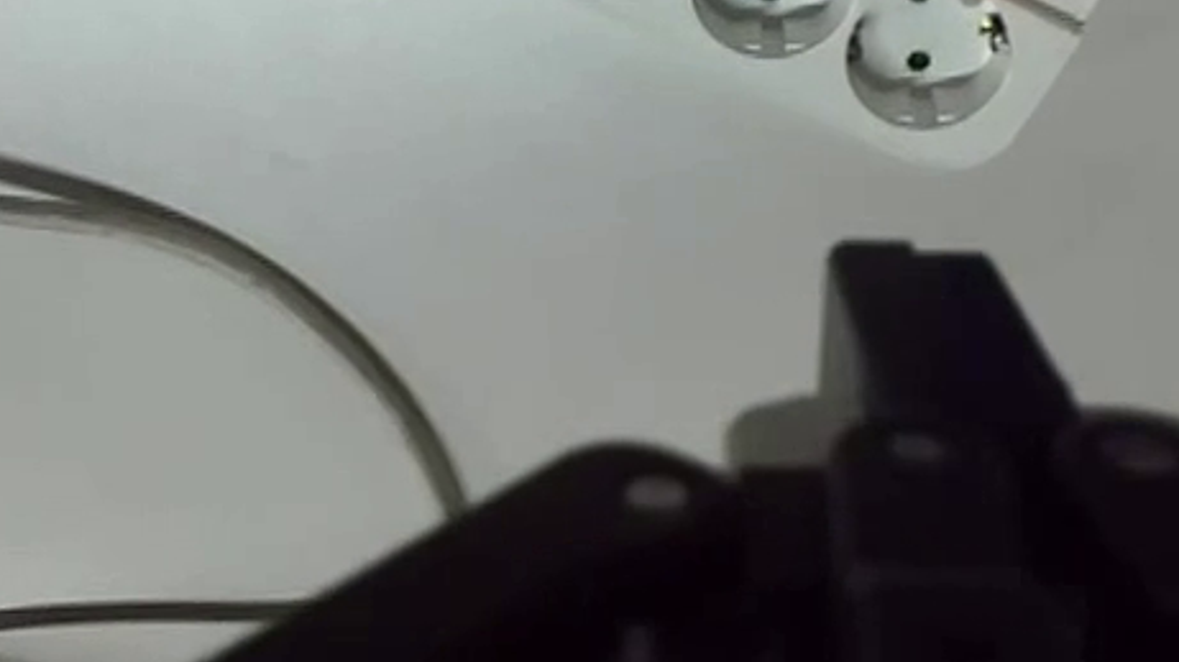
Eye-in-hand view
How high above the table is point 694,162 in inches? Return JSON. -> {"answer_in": 0.0}
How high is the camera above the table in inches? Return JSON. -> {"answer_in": 17.7}
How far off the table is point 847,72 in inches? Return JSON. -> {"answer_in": 1.3}
